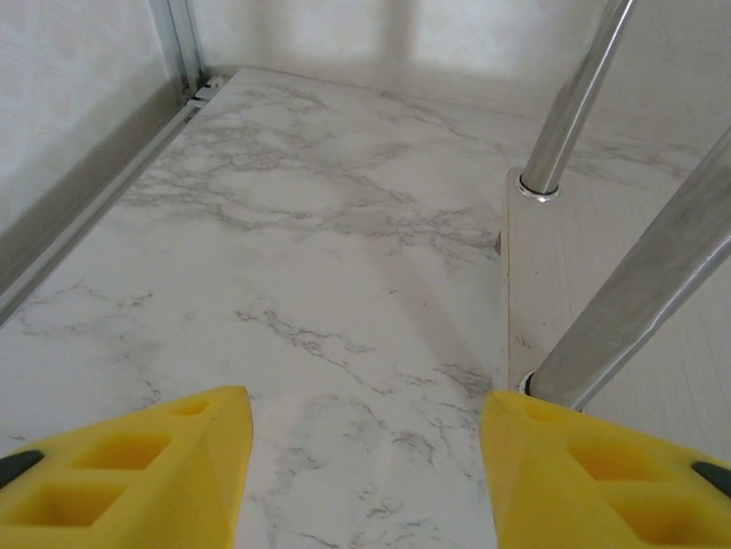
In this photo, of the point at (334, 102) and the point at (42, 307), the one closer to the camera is the point at (42, 307).
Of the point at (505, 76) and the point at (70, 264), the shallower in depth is the point at (70, 264).
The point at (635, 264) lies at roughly 150 mm from the camera.
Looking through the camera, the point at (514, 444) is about 75 mm away.
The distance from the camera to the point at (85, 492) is 58 mm.
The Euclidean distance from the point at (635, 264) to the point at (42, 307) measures 350 mm.
